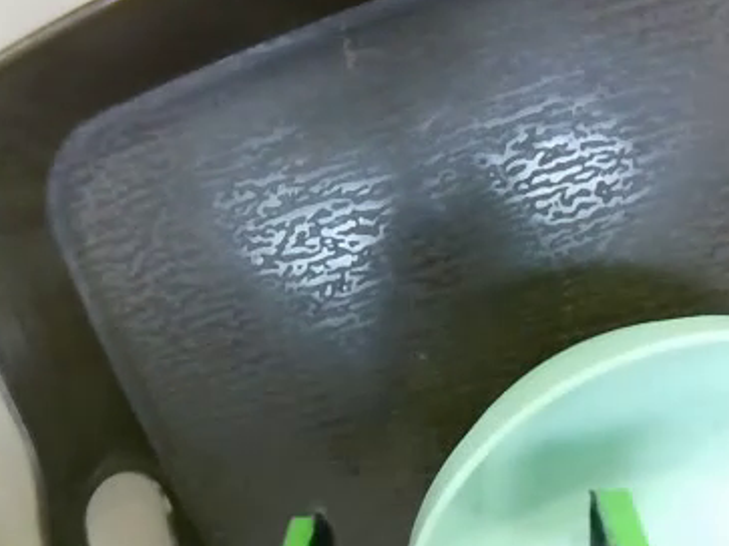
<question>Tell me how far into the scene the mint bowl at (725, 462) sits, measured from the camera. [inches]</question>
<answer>6.0</answer>
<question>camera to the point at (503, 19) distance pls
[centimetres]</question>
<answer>15.3</answer>
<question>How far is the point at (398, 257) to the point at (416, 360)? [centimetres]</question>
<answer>2.5</answer>
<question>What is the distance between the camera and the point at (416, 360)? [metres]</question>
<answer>0.170</answer>
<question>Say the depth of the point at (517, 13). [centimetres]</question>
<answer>15.2</answer>
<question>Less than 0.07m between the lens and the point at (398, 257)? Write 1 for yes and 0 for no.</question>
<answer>0</answer>
